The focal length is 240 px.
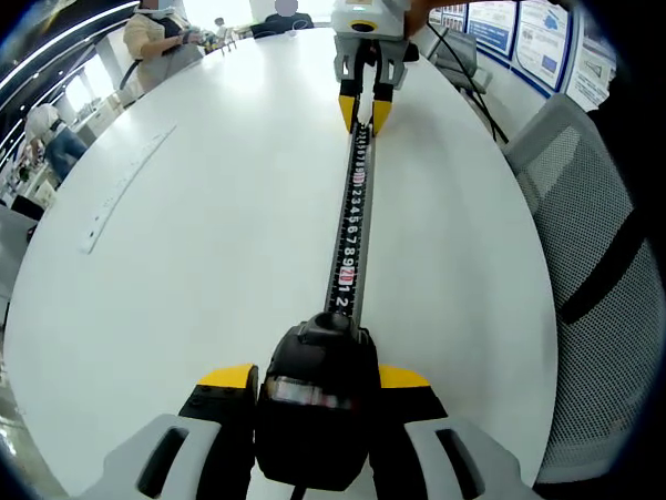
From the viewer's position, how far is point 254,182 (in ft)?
0.785

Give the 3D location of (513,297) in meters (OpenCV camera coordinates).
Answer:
(0.168, 0.041, 0.166)

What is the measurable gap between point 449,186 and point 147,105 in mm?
935

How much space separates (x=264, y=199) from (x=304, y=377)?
19.2cm

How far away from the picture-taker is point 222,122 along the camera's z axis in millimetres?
327

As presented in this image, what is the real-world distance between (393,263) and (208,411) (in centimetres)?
16.4

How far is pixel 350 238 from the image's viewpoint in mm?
192

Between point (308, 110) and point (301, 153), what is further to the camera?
point (308, 110)

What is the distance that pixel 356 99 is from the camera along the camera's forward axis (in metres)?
0.242

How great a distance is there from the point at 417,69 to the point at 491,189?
1.581 ft

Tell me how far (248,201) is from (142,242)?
0.466 ft

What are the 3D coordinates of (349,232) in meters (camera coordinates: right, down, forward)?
(0.014, -0.015, 0.195)

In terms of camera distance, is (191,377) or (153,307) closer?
(191,377)

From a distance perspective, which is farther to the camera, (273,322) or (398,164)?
(398,164)

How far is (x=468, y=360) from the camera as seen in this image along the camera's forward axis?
14.4 centimetres

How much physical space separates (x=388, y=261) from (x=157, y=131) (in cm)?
53.5

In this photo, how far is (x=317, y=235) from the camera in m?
0.201

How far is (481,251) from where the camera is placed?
19.0cm

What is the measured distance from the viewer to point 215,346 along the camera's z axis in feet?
0.505

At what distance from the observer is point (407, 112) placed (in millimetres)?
314

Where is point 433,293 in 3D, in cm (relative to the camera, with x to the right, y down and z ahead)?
(8.1, 3.4, 17.3)

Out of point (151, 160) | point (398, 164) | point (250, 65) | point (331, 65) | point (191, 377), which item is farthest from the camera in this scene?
point (250, 65)

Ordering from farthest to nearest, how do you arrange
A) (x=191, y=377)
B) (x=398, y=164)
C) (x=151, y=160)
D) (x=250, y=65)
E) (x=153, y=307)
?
(x=250, y=65) → (x=151, y=160) → (x=398, y=164) → (x=153, y=307) → (x=191, y=377)
